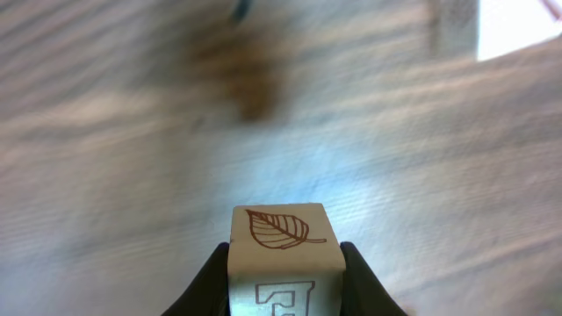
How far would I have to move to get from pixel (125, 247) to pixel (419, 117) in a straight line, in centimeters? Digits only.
18
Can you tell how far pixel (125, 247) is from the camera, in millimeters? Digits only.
165
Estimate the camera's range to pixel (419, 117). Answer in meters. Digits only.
0.14
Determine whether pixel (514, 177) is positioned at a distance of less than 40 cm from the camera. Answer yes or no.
yes
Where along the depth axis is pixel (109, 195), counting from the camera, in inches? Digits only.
6
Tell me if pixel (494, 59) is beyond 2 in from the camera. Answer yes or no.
yes
